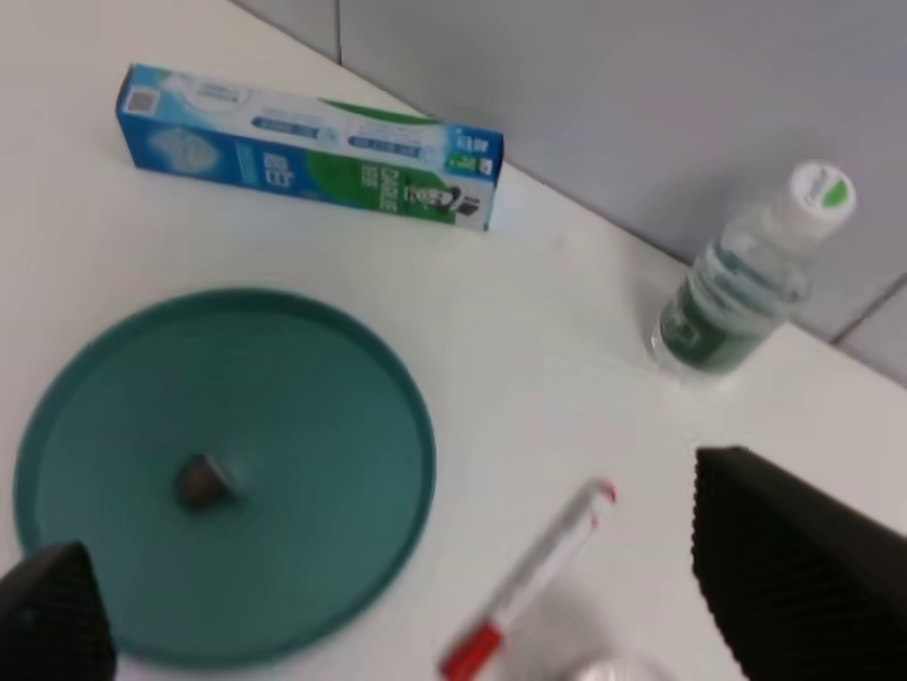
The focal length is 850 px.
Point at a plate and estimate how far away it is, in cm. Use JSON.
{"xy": [319, 427], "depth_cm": 47.7}
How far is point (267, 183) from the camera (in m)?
0.555
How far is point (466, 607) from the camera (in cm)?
45.0
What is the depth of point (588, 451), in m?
0.502
